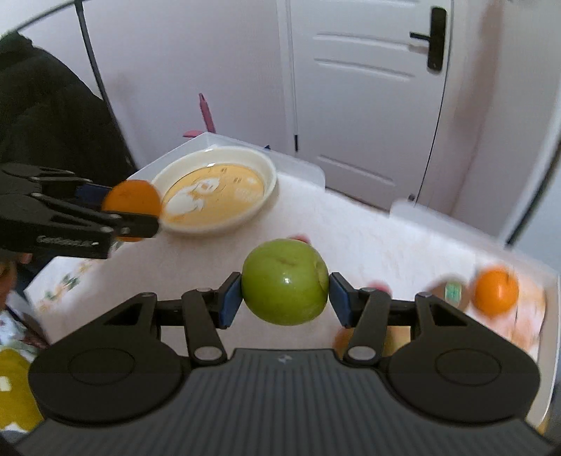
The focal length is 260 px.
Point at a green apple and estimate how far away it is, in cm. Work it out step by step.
Position in the image: (285, 277)
Edges: (241, 282), (328, 282)
Apparent size = 328 - 241 = 87 px
Real size ≈ 4.3 cm
Distance from the camera = focal length × real size / apparent size = 260 × 4.3 / 87 = 12.9 cm
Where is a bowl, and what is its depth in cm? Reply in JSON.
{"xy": [211, 190], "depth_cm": 40.0}
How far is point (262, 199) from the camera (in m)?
0.334
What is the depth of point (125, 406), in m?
0.034
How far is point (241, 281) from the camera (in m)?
0.130
